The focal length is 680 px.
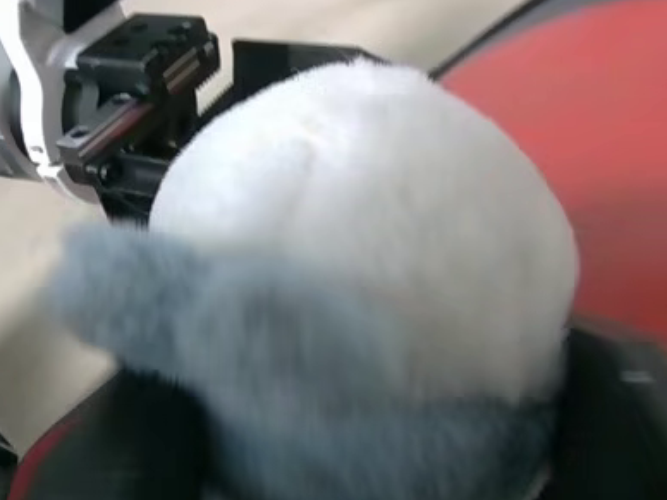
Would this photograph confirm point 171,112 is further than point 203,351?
Yes

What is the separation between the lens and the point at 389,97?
85 millimetres

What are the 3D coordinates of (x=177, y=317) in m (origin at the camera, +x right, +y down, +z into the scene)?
(-0.016, 0.007, 0.069)

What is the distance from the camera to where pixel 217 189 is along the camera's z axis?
0.077 meters

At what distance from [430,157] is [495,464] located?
3.7 centimetres

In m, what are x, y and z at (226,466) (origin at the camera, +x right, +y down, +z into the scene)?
(-0.012, 0.024, 0.075)

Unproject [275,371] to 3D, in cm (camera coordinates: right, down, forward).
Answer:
(-0.6, 1.2, 6.8)

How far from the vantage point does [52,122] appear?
0.214 meters

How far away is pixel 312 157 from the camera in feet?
0.253

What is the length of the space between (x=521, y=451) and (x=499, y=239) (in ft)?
0.085

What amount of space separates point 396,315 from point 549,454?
0.106 ft

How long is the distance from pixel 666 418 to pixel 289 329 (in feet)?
0.131

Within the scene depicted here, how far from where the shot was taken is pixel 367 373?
0.070 m

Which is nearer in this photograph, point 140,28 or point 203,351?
point 203,351

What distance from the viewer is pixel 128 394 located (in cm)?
7.1

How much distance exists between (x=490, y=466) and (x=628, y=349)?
21mm

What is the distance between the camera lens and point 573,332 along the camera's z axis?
3.41 inches

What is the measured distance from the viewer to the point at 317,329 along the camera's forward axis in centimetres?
6.8

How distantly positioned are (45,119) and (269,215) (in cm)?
16.9

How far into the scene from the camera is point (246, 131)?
0.084 metres

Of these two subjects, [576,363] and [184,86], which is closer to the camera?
[576,363]
